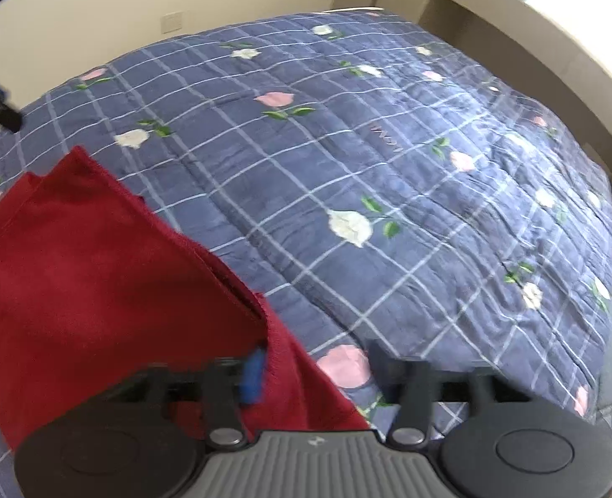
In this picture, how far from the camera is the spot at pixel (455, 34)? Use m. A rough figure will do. 1.35 metres
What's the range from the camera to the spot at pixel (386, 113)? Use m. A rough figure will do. 0.46 metres
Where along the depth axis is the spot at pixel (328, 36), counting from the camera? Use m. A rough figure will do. 0.58 metres
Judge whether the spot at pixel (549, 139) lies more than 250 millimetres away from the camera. yes
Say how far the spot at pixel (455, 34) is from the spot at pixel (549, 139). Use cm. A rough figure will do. 129 centimetres
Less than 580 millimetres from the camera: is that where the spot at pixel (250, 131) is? yes
